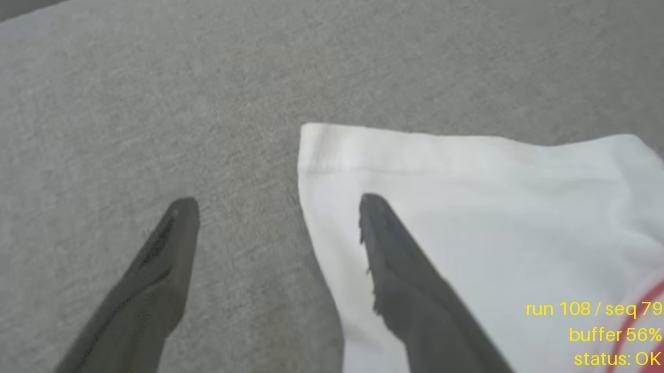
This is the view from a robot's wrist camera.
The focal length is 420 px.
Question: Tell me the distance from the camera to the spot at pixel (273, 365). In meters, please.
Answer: 0.133 m.

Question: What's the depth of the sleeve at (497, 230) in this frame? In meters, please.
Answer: 0.159 m.

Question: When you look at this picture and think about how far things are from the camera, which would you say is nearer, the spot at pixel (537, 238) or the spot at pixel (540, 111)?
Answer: The spot at pixel (537, 238).

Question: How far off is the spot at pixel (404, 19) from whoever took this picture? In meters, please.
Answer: 0.194 m.

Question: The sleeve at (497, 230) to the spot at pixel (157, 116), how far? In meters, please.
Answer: 0.134 m.

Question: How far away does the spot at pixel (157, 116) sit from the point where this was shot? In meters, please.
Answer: 0.154 m.

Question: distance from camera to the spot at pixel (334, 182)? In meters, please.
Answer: 0.157 m.

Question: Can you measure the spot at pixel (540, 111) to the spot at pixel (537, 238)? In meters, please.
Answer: 0.060 m.

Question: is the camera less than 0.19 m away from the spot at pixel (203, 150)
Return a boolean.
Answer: True

